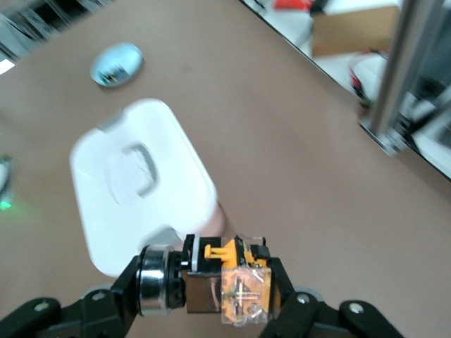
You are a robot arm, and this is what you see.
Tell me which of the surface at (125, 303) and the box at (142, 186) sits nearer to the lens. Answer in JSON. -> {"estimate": "surface at (125, 303)"}
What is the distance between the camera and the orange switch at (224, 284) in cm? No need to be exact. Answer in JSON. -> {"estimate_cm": 13}
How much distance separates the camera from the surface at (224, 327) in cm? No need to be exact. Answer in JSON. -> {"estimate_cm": 48}
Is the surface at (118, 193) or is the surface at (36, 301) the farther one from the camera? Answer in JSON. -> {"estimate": "surface at (118, 193)"}
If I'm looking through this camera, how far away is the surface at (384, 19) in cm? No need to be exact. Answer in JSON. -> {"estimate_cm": 66}
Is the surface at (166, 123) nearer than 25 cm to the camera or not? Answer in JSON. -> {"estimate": false}
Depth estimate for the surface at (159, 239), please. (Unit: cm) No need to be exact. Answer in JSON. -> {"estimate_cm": 43}
